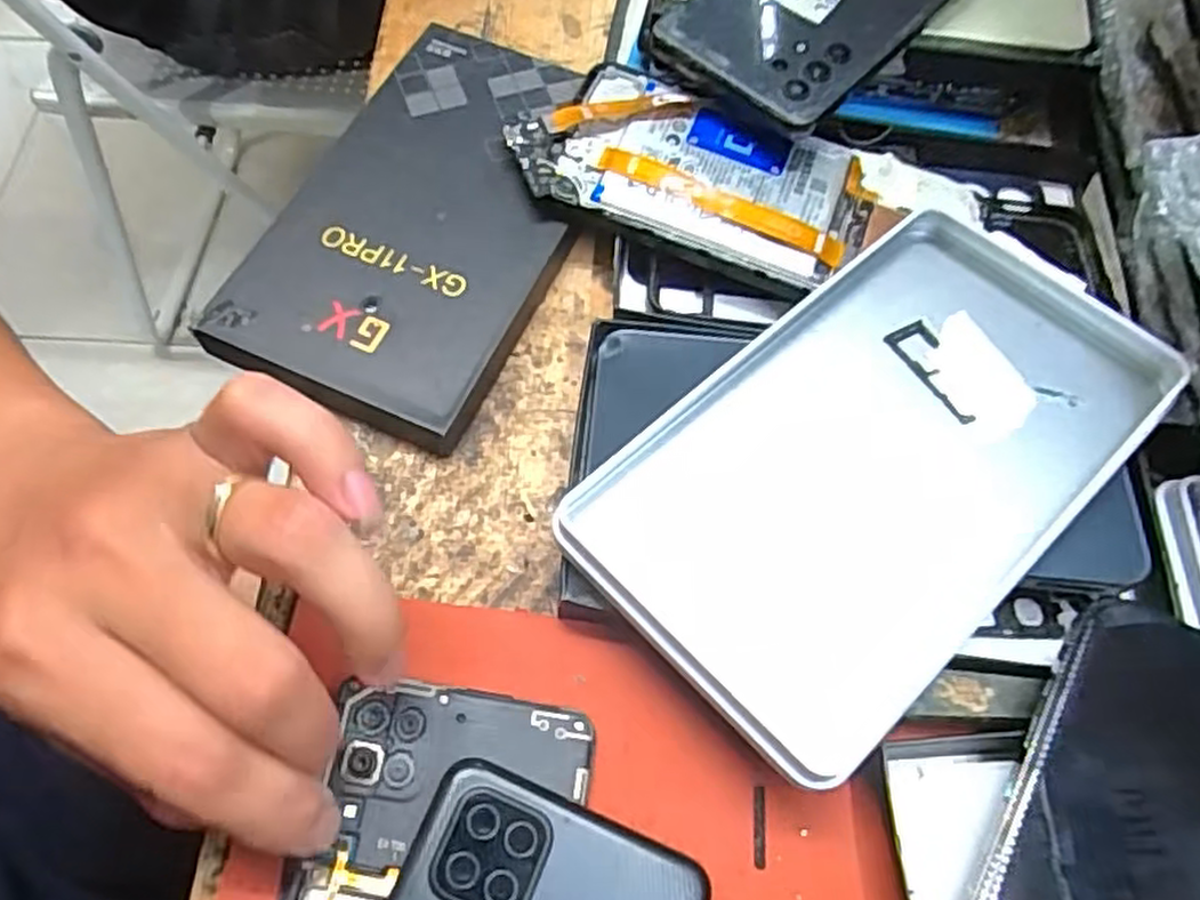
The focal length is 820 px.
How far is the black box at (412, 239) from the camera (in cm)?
30.4
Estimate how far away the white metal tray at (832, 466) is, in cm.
25.1
